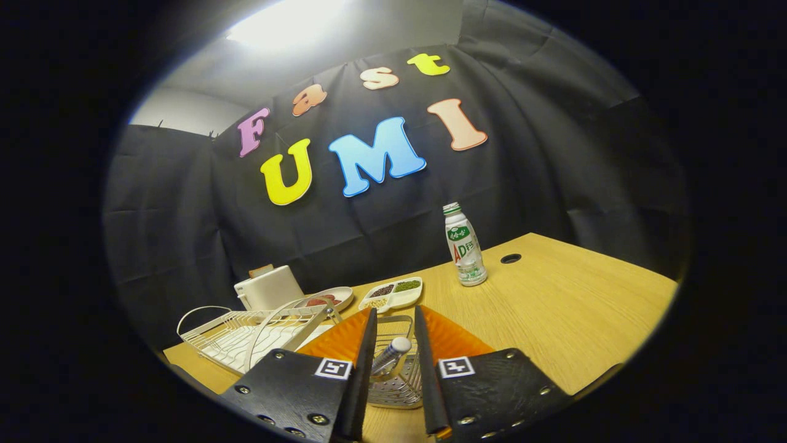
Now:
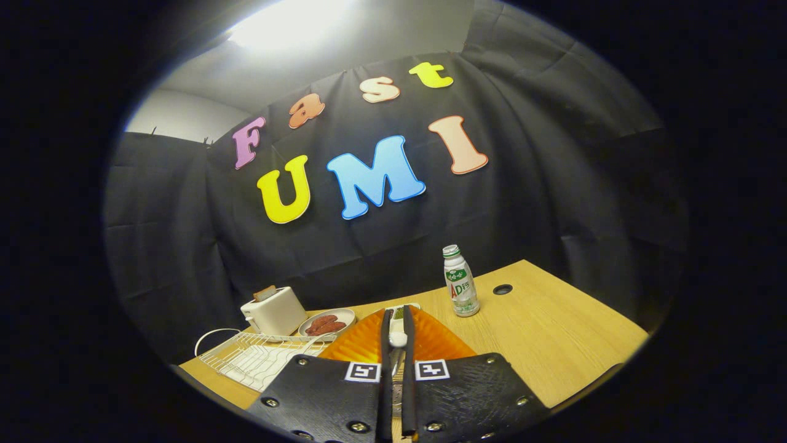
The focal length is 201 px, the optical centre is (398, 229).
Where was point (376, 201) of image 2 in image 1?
[377, 178]
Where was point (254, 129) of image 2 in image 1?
[259, 119]
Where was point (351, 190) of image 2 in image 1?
[352, 168]
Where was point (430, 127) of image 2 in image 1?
[429, 109]
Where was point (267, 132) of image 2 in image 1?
[271, 121]
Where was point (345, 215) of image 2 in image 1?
[346, 193]
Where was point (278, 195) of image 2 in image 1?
[281, 178]
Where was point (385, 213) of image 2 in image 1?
[386, 189]
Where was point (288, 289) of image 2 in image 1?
[285, 267]
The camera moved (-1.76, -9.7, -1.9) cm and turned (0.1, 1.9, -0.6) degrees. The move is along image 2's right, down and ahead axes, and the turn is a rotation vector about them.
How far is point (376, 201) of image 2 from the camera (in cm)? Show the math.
Match in image 1: (377, 178)
Lens distortion: too large to triangulate
Depth: about 74.3 cm
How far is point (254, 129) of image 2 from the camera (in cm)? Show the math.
Match in image 1: (259, 119)
Lens distortion: too large to triangulate
Depth: about 77.8 cm
